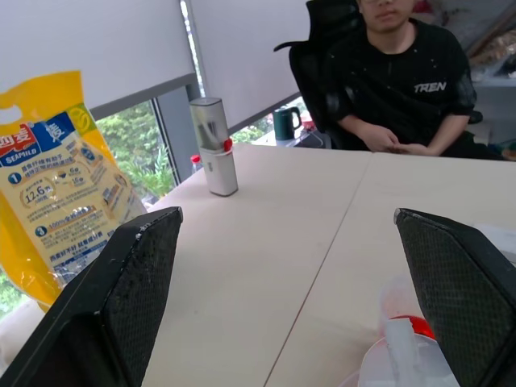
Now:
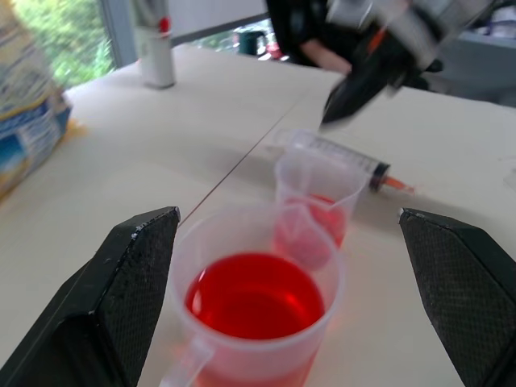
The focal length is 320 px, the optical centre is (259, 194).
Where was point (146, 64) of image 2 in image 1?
[211, 177]
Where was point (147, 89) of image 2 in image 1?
[213, 198]
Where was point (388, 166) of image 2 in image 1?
hidden
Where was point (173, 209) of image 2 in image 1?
on the gripper
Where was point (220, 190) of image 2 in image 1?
[310, 308]
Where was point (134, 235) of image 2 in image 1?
on the gripper
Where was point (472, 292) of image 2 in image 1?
on the gripper
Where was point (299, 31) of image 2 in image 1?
[336, 110]
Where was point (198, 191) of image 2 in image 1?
[290, 311]
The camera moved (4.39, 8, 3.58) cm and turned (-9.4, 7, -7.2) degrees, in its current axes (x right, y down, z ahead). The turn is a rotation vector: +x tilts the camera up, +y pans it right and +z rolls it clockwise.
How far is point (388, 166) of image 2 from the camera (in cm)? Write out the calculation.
Match in image 1: hidden, so can't triangulate
Depth by eye ~ 35.7 cm
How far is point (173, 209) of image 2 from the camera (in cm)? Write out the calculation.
Match in image 1: it moves with the camera, so can't triangulate
Depth by eye ~ 9.7 cm
